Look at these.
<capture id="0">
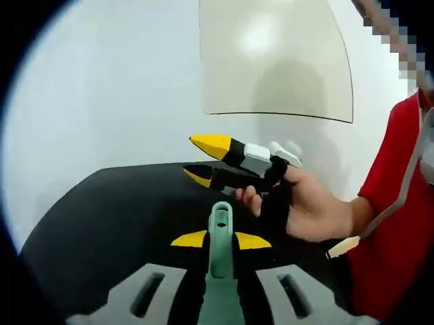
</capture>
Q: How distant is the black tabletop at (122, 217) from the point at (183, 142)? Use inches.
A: 11.7 inches
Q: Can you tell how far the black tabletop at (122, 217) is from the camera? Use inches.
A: 8.6 inches
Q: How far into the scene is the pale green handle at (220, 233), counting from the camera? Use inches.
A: 4.7 inches
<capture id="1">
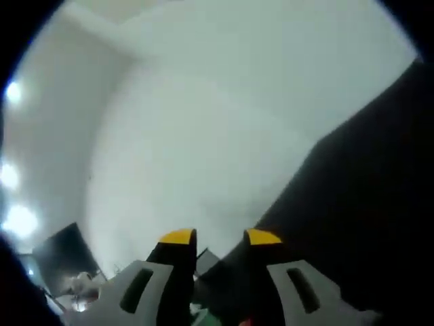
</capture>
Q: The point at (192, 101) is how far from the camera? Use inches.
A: 27.1 inches
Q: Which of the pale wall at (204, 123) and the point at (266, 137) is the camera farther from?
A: the pale wall at (204, 123)
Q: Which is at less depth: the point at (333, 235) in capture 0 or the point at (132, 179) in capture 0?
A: the point at (333, 235) in capture 0
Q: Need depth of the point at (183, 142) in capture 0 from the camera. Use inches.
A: 17.7 inches
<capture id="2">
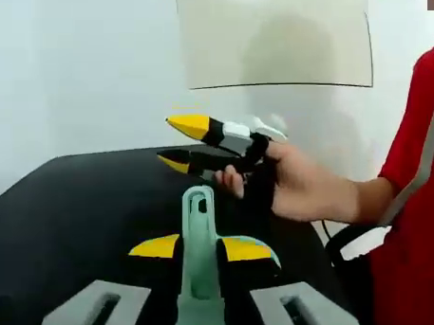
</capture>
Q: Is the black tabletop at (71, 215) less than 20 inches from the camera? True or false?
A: true
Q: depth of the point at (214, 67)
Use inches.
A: 18.0 inches
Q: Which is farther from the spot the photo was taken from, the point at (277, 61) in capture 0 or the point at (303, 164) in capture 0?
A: the point at (303, 164) in capture 0
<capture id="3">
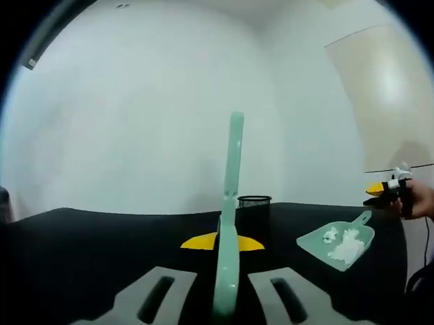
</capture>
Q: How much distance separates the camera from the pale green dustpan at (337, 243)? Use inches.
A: 7.1 inches
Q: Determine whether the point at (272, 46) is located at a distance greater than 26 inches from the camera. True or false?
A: true
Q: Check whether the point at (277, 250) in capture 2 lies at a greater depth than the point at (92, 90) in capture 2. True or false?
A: false
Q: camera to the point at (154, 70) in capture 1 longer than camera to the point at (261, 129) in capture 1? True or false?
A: true
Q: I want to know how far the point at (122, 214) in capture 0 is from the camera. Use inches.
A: 8.8 inches
